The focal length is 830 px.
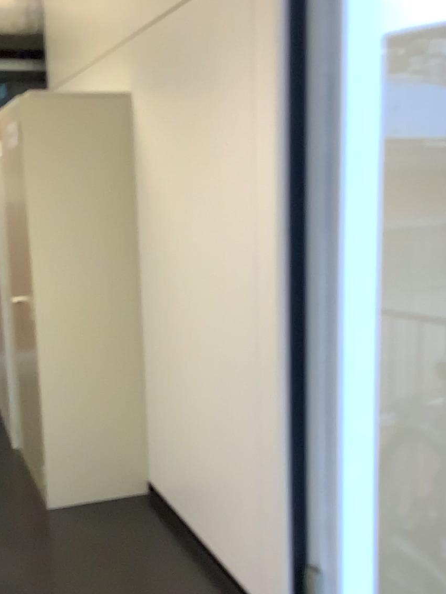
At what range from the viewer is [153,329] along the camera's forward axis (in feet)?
12.6

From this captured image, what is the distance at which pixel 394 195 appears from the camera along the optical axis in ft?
6.20

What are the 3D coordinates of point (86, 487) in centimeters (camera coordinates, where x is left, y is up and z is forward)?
(66, -92, 391)

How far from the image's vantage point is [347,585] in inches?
30.1

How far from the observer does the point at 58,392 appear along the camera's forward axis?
3.79 meters

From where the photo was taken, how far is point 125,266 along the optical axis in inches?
153

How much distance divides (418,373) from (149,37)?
223cm

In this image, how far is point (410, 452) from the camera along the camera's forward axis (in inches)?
75.0

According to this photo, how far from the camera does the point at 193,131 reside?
308 cm

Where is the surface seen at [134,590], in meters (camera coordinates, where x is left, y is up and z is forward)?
(0.33, -1.10, 3.03)

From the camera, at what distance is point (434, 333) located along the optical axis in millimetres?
1799

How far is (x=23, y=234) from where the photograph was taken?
3.96 meters

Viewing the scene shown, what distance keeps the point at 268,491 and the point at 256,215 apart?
92 cm

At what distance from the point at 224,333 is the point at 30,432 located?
1.80m

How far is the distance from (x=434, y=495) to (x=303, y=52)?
133cm

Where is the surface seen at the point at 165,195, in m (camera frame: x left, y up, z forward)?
(0.24, 0.43, 3.49)

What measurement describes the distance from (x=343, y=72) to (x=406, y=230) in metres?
1.20
